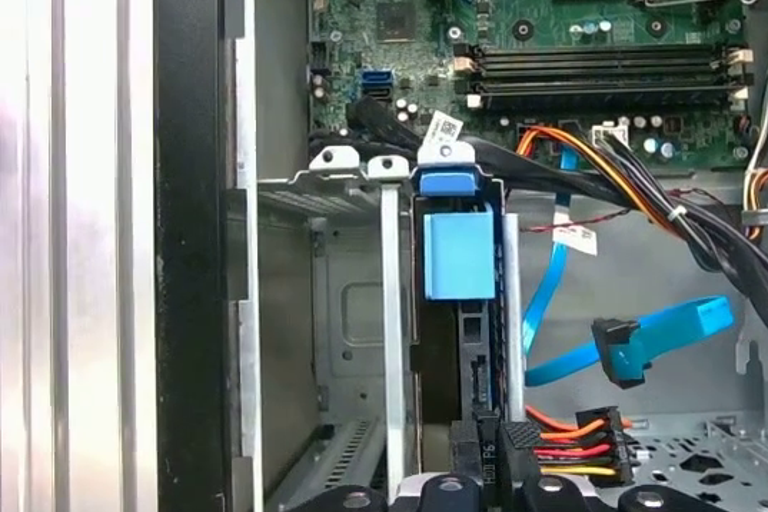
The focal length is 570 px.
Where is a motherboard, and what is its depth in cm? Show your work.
Pixel: (475, 0)
Edge pixels: (311, 25), (742, 25)
Size in pixels = 742 - 311 = 431 px
True size ~ 24.2 cm
Distance = focal length * true size / size in pixels = 570 * 24.2 / 431 = 32.0 cm
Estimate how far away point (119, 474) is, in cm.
32.6
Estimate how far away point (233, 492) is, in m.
0.158
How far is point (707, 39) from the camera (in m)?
0.317
